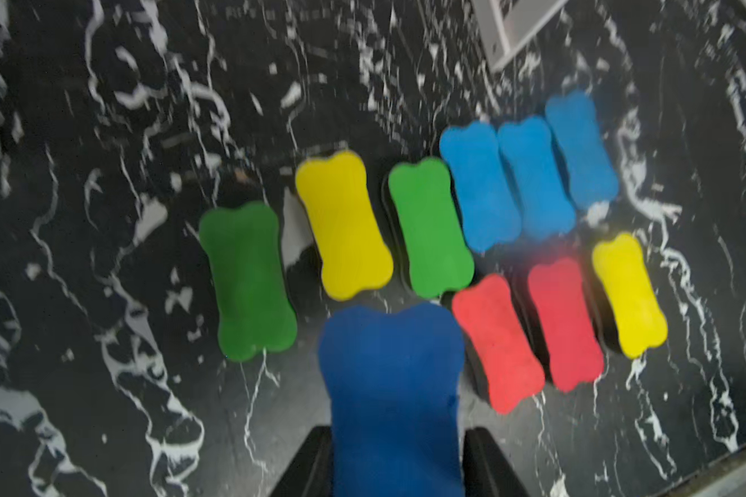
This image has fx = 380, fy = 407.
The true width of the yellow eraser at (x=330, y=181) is 1.3 in.
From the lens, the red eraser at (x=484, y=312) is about 8.4 in away.
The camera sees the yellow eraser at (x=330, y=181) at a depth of 8.0 in.
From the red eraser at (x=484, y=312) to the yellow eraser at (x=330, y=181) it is 4.3 in.
